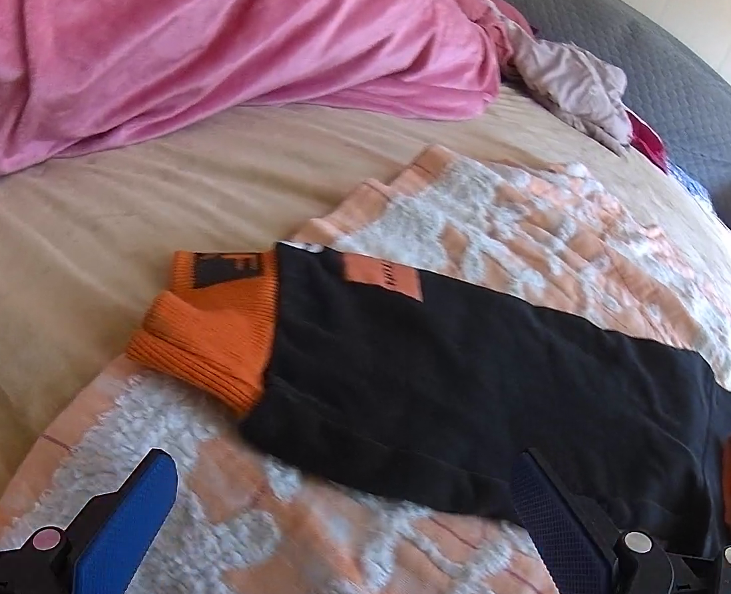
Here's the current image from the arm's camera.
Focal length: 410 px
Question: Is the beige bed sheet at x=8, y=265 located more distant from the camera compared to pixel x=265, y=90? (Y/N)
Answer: N.

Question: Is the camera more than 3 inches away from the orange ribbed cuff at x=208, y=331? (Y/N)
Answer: Y.

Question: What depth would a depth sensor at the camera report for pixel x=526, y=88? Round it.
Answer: Around 38 inches.

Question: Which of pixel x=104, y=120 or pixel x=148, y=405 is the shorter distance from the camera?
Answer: Pixel x=148, y=405.

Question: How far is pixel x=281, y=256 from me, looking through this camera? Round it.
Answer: Around 7 inches.

